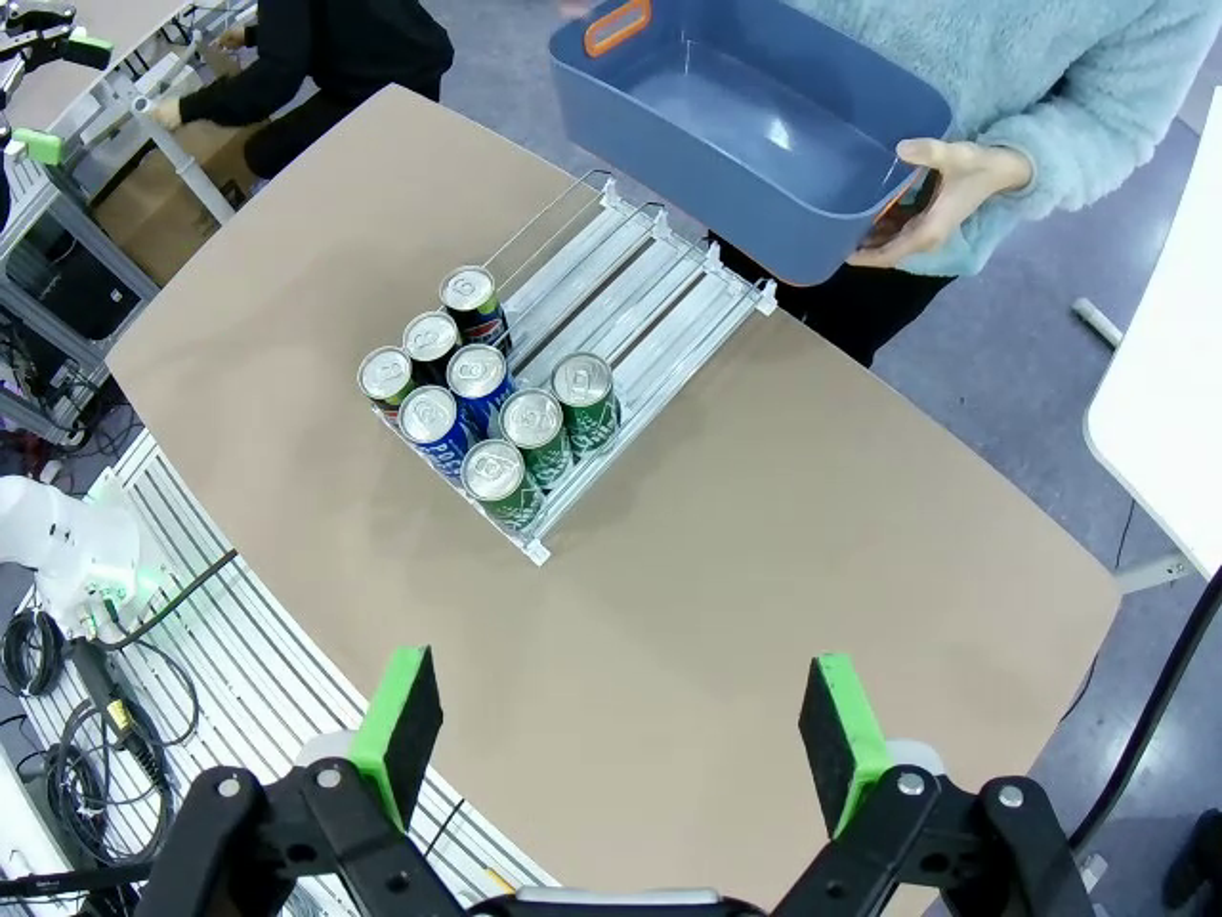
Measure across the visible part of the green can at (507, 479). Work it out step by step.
Actual span: about 4.7 cm
Edges: (482, 505), (524, 463)
Span in the image = sqrt((524 - 482)^2 + (505 - 463)^2) = 59 px
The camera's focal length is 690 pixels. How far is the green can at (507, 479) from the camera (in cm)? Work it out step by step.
Depth = focal length * actual span / span in the image = 690 * 4.7 / 59 = 55.0 cm
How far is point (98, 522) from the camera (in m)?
0.752
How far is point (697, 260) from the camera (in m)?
0.743
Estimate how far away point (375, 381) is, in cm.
59.1
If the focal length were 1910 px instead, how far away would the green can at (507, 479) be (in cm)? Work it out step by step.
Depth = focal length * actual span / span in the image = 1910 * 4.7 / 59 = 152.2 cm
